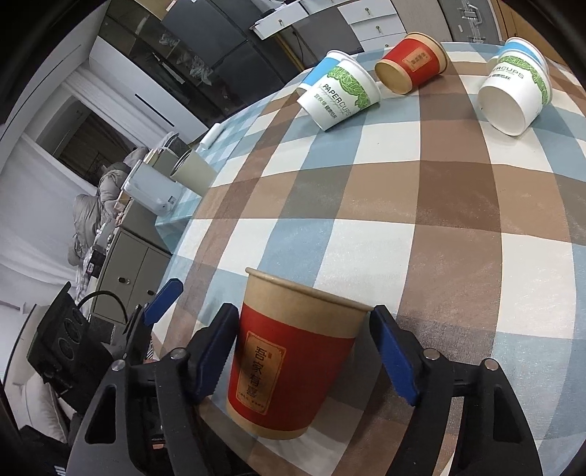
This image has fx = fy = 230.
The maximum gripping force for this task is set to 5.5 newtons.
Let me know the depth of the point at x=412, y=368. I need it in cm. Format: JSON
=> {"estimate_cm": 6.7}
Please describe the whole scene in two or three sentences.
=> A tilted view shows a surface covered in brown, white and blue-grey checks, with a dark gripper positioned around a cup in the foreground. Several more paper cups lie or stand towards the far side of the surface. Drawers, grey cabinets and assorted items are visible in the surrounding room.
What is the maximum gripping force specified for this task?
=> The maximum gripping force is 5.5 newtons.
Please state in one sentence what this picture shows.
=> The picture shows a black robotic gripper around a red and tan paper cup above a checked surface, with other cups farther away.
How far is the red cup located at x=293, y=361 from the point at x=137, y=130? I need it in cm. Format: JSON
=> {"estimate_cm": 350.5}
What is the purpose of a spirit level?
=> A spirit level is used to check whether a surface is truly horizontal or vertical.
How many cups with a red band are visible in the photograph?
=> Two cups.
